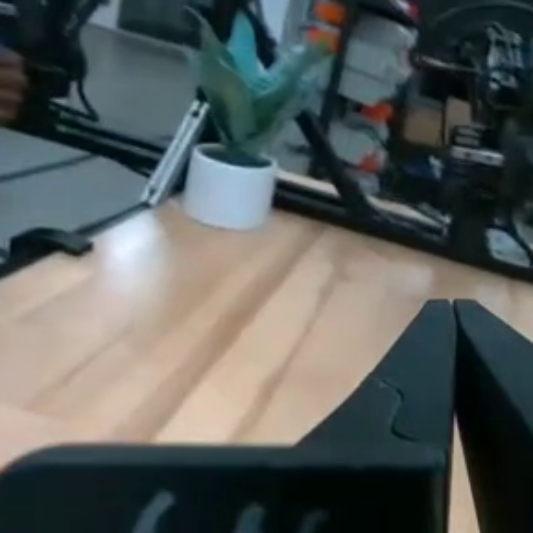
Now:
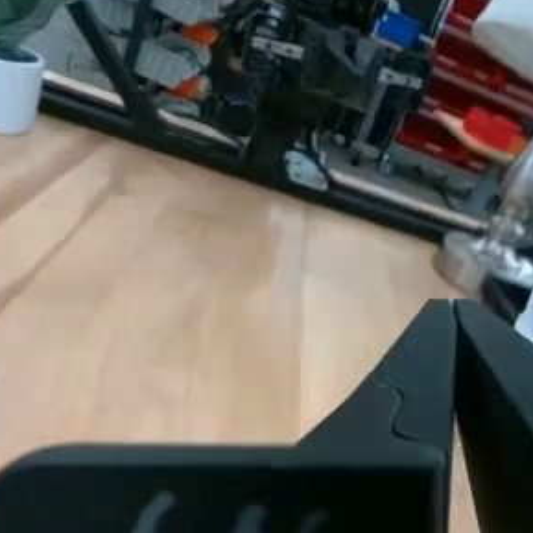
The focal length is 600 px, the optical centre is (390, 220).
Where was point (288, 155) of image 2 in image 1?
[489, 233]
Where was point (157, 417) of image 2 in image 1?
hidden
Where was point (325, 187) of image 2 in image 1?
[527, 263]
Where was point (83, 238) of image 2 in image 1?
[322, 326]
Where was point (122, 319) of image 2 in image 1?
hidden
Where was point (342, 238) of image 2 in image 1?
out of view
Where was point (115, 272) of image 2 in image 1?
[352, 359]
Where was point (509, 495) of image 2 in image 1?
on the gripper
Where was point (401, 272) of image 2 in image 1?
out of view
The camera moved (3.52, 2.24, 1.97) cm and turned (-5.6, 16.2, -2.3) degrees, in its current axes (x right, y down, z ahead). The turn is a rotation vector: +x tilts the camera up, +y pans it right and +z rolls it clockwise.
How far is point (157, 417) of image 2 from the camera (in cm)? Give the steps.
In image 1: hidden, so can't triangulate
Depth by eye ≈ 32.1 cm
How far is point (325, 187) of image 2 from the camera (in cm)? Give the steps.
In image 1: (527, 263)
Lens distortion: small
Without the rotation = (527, 263) rotated by (5.6, -16.2, 2.3) degrees = (354, 206)
Shift in x = 354 - 325 = 29 px
Pixels from centre = 354 - 390 = -36 px
Depth = (focal length · move right - pixels from centre · move ahead) / shift = (600 · 3.52 - (-36) · 1.97) / 29 = (2112 - (-70.92)) / 29 = 2182.92 / 29 = 75.3 cm
